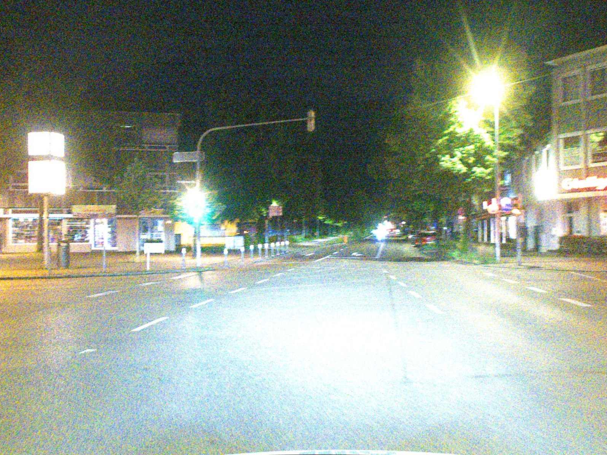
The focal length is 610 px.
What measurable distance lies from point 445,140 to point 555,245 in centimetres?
1207

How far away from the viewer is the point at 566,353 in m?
7.87

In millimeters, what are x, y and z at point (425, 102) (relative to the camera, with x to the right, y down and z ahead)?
(6713, -6561, 33448)

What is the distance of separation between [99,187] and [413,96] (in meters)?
25.1

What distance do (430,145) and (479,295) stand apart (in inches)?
738

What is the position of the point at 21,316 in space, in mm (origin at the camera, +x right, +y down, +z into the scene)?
(-5531, 1656, 12150)

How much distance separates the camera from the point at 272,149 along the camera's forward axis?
5629cm

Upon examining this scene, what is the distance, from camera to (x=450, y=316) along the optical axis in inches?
451

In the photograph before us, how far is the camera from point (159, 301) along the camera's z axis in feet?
46.7

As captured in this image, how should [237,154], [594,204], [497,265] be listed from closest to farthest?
1. [497,265]
2. [594,204]
3. [237,154]

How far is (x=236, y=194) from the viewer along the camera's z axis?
51.1m

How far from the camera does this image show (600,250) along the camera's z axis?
100 ft

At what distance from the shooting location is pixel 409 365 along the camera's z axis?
7.16 meters

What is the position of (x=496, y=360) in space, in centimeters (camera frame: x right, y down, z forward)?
(234, 153, 738)

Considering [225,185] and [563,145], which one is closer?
[563,145]

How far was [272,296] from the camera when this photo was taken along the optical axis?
14.8 m

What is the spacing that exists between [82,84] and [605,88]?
3010cm

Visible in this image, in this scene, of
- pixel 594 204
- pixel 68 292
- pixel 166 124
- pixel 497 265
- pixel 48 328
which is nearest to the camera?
pixel 48 328

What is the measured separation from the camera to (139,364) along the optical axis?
716 cm

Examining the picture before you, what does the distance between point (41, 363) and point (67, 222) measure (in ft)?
138

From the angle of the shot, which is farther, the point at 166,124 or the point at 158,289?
the point at 166,124

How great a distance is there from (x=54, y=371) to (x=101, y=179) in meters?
33.3

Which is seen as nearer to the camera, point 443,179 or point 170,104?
point 443,179
